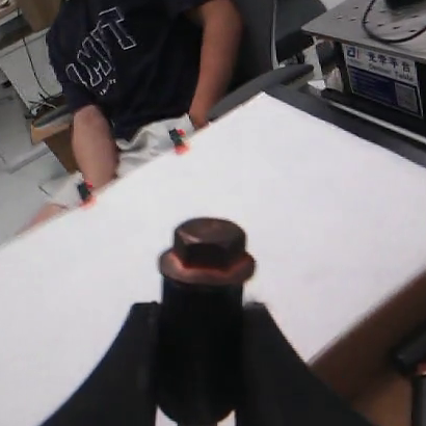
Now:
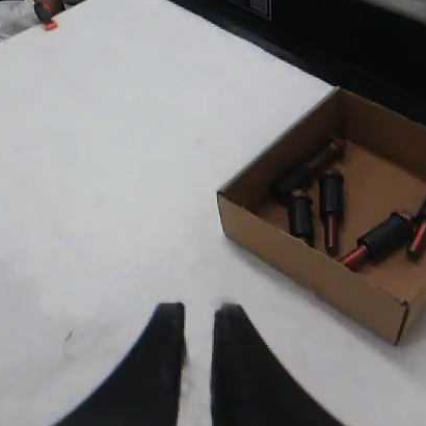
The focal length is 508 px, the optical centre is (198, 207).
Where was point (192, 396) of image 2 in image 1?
out of view
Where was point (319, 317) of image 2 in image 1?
out of view
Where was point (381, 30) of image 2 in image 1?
out of view
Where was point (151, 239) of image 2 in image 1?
hidden
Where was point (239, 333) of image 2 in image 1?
on the gripper
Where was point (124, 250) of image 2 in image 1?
hidden
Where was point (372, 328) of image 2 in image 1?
out of view
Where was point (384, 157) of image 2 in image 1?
out of view
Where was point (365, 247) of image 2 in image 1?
out of view
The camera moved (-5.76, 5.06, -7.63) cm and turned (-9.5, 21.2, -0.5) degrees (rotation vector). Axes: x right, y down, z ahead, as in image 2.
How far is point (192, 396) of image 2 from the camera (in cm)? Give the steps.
In image 1: out of view, so can't triangulate
Depth ≈ 32.1 cm
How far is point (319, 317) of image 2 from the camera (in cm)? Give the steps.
In image 1: out of view, so can't triangulate
Depth ≈ 34.6 cm
